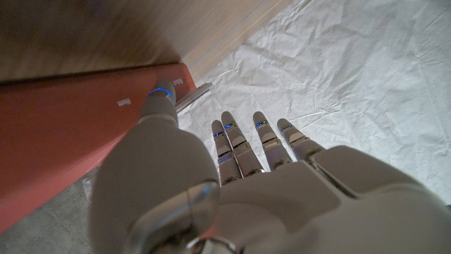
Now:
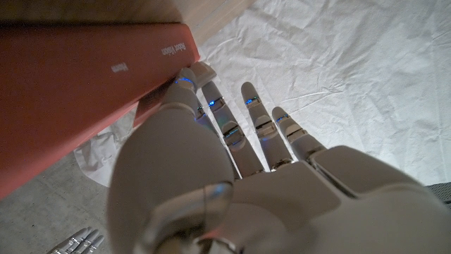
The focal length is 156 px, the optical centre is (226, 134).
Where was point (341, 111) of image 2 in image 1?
[341, 130]
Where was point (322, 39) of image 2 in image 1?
[313, 65]
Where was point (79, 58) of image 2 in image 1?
[92, 97]
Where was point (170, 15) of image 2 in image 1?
[169, 57]
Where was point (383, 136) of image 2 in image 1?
[389, 152]
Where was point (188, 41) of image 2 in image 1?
[185, 76]
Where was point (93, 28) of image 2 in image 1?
[105, 74]
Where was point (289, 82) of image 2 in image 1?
[287, 105]
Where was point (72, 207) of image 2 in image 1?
[76, 240]
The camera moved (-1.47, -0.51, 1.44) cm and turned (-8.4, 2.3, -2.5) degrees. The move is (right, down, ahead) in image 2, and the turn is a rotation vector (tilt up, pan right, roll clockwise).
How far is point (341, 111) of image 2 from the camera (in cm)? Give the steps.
Match in image 1: (341, 130)
Lens distortion: small
With the camera's turn undone = (341, 130) rotated by (8.4, -2.3, 2.5) degrees = (333, 112)
Disparity in x = 333 − 341 = -8 px, too small to triangulate
Depth ≈ 52.7 cm
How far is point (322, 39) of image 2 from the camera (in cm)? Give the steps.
Match in image 1: (313, 65)
Lens distortion: small, but non-square pixels can throw off triangulation
Depth ≈ 44.4 cm
